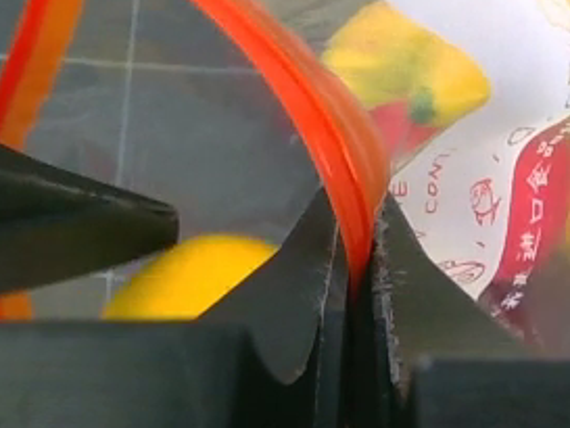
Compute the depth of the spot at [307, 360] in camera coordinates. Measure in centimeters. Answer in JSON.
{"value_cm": 8.1}
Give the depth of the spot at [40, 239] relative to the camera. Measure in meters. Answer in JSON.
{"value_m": 0.183}
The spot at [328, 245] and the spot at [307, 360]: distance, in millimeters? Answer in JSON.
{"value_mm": 36}
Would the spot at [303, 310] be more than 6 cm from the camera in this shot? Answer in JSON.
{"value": true}
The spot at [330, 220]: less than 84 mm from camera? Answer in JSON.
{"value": false}
